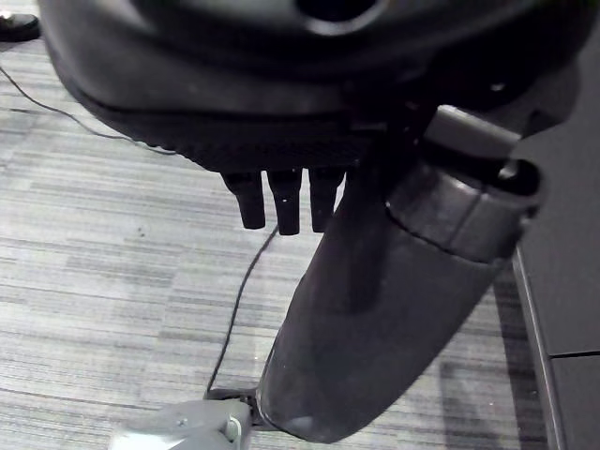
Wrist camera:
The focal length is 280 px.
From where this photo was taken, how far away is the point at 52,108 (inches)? 31.1 inches
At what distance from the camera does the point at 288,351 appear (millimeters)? 101 millimeters
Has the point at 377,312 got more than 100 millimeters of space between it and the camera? No
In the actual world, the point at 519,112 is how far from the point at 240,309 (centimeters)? 66.3 centimeters
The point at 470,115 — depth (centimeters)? 4.8 centimeters
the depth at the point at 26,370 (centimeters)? 54.9 centimeters
